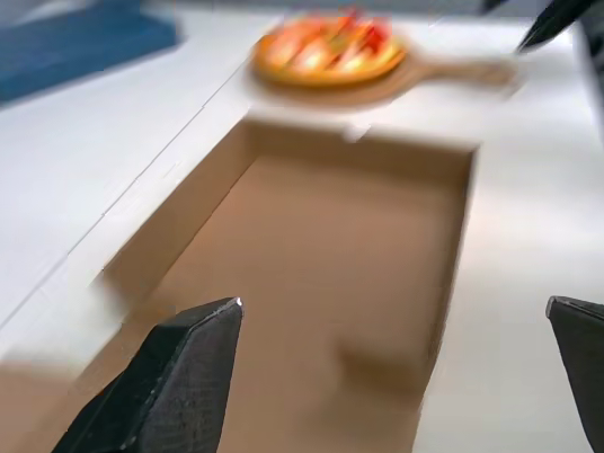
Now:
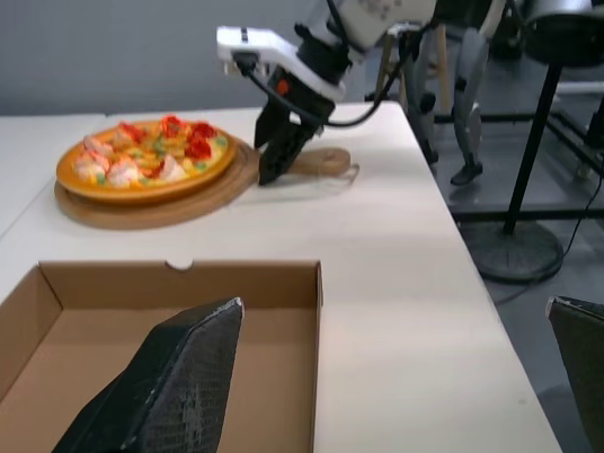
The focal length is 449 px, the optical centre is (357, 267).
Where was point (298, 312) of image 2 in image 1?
[448, 191]
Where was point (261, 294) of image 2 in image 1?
[418, 171]
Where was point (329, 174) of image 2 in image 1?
[491, 85]
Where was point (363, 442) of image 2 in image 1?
[491, 300]
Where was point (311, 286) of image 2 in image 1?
[463, 171]
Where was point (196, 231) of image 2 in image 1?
[362, 118]
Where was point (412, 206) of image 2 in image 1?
[570, 125]
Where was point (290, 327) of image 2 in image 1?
[439, 202]
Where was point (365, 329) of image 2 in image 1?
[506, 218]
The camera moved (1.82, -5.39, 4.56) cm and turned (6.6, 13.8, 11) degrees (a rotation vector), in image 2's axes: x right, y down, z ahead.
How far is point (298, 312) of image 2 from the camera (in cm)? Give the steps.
In image 1: (448, 191)
Lens distortion: small
With the camera's turn undone = (448, 191) rotated by (-6.6, -13.8, -11) degrees = (328, 239)
Disparity in y = 239 − 312 = -73 px
Pixels from centre = 239 − 267 = -28 px
Depth = (focal length × move down − pixels from centre × move ahead) / disparity = (449 × (-5.39) − (-28) × 4.56) / (-73) = (-2420.11 − (-127.68)) / (-73) = -2292.43 / (-73) = 31.4 cm
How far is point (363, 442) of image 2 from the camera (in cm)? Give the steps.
In image 1: (491, 300)
Lens distortion: small
With the camera's turn undone = (491, 300) rotated by (-6.6, -13.8, -11) degrees = (389, 335)
Disparity in y = 335 − 442 = -107 px
Pixels from centre = 335 − 267 = 68 px
Depth = (focal length × move down − pixels from centre × move ahead) / disparity = (449 × (-5.39) − 68 × 4.56) / (-107) = (-2420.11 − 310.08) / (-107) = -2730.19 / (-107) = 25.5 cm
